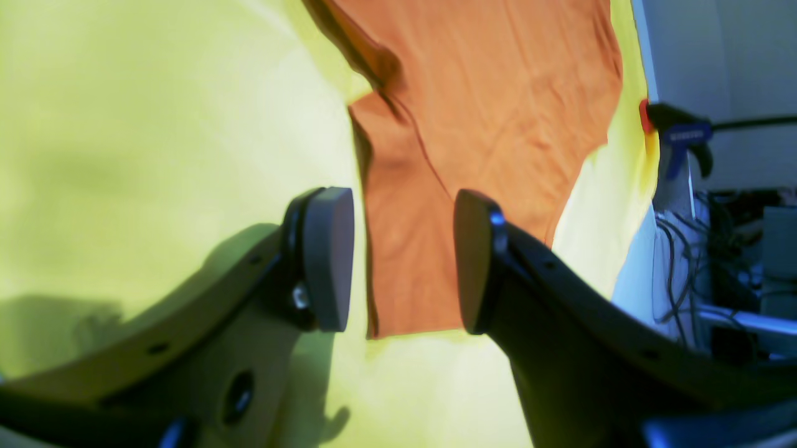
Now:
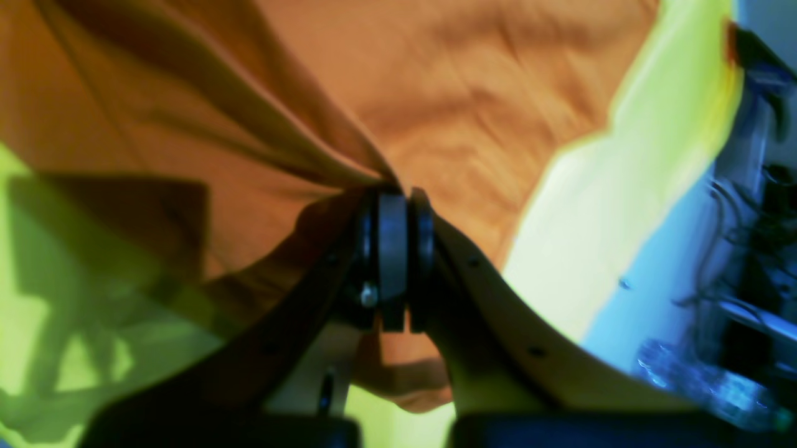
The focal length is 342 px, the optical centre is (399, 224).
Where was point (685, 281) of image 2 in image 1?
[659, 301]
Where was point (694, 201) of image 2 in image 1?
[645, 236]
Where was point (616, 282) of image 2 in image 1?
hidden
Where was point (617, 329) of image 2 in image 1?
hidden
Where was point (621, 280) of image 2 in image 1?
hidden
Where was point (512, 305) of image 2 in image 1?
on the gripper
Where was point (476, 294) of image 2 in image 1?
on the gripper
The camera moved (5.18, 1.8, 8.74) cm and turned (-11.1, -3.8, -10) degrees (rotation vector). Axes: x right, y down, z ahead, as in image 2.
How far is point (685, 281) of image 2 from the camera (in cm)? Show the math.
Match in image 1: (659, 301)
Lens distortion: small
Without the rotation = (659, 301) rotated by (11.1, 3.8, 10) degrees = (674, 282)
Parallax in x = 674 - 685 = -11 px
Pixels from centre = 674 - 399 = 275 px
Depth = (focal length * move right - pixels from centre * move ahead) / parallax = (342 * 5.18 - 275 * 8.74) / (-11) = (1771.56 - 2403.5) / (-11) = -631.94 / (-11) = 57.4 cm
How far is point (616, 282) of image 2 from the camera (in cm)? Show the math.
Match in image 1: hidden, so can't triangulate
Depth by eye ≈ 36.3 cm
